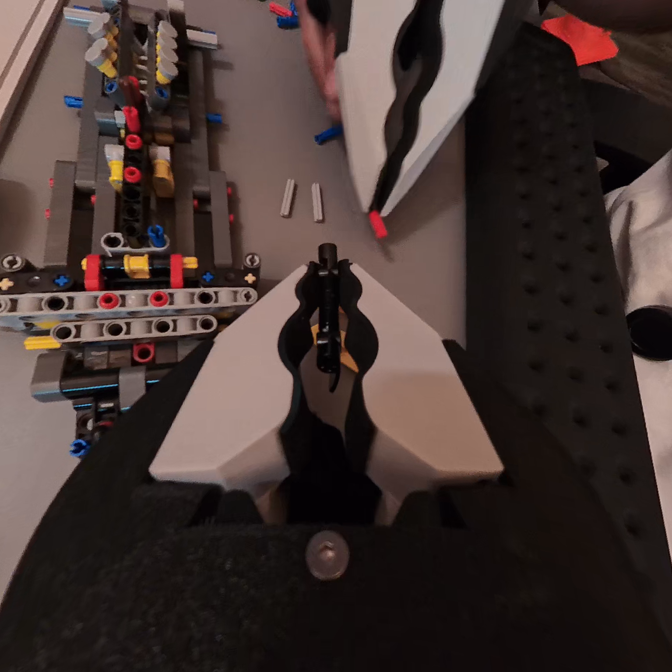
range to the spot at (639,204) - 9.4 in
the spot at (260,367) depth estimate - 3.5 in
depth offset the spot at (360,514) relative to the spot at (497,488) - 3.6 in
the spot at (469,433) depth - 2.9 in
